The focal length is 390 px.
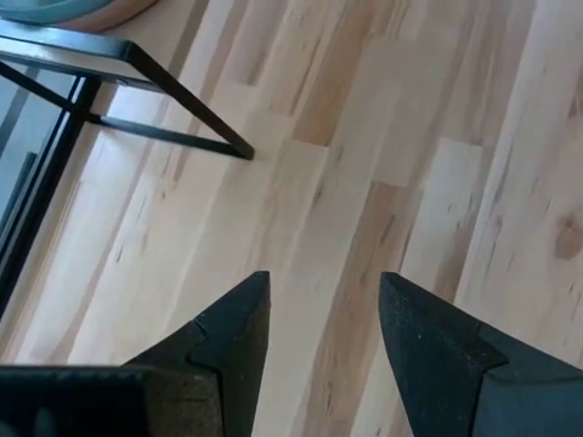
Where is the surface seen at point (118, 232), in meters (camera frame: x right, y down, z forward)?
(-0.170, 0.014, 0.388)

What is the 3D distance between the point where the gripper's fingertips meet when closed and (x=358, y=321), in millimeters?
217

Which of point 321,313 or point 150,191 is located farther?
point 150,191

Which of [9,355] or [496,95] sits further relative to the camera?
[9,355]

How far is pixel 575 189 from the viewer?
294 millimetres

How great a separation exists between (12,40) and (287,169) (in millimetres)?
213

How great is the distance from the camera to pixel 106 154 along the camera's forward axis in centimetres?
41.3

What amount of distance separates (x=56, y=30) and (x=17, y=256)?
0.931 feet

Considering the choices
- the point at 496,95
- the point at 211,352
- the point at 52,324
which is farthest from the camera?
the point at 52,324

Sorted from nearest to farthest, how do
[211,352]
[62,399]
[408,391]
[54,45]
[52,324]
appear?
[62,399]
[211,352]
[408,391]
[54,45]
[52,324]

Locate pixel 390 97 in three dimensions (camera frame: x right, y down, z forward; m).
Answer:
(0.088, -0.107, 0.349)

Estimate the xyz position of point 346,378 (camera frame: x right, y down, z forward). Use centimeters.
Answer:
(4.3, 12.5, 30.5)

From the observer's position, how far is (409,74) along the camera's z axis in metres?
0.349

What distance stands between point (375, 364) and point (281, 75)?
0.274 metres

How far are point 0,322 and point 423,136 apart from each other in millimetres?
451

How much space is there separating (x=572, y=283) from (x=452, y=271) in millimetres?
82

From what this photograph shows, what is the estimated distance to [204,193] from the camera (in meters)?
0.374

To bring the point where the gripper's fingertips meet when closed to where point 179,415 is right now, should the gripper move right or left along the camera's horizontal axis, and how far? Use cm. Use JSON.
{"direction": "left", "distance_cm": 2.3}

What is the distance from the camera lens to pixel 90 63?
0.791ft

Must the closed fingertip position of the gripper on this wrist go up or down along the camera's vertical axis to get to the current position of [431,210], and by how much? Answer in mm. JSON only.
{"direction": "up", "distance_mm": 26}

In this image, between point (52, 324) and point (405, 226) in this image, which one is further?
point (52, 324)

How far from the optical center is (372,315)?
311 mm

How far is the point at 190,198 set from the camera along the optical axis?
376mm

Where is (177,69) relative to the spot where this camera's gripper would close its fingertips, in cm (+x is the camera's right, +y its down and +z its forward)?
(-8.0, -11.1, 13.2)

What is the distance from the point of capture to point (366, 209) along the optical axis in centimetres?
33.2

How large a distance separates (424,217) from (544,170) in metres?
0.098

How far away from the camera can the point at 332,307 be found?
32.0 cm
